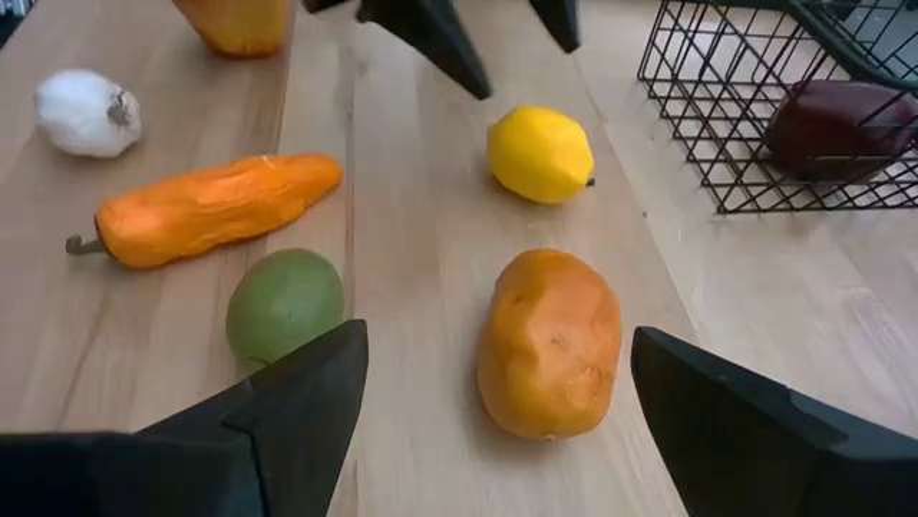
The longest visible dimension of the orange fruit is 8.3 centimetres.
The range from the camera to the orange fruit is 18.2 centimetres.
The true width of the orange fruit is 5.8 centimetres.
